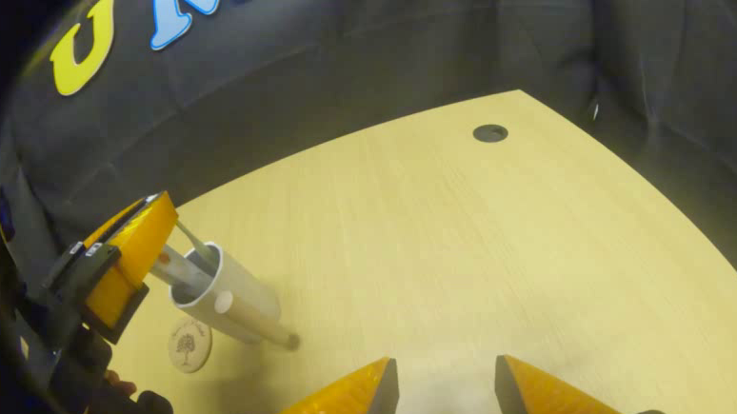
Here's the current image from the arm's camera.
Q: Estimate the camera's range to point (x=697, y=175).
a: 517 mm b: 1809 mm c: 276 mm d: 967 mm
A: c
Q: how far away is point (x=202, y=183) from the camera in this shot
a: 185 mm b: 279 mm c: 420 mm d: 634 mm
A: d
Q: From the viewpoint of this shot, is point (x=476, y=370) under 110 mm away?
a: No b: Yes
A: a
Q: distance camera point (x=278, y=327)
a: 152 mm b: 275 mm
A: b
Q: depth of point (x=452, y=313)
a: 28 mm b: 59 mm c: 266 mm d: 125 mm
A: c
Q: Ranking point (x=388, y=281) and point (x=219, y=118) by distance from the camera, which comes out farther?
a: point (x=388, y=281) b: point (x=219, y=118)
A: b
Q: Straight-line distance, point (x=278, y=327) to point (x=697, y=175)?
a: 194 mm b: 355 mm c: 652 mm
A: c
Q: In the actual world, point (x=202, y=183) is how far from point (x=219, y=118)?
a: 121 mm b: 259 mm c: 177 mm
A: c
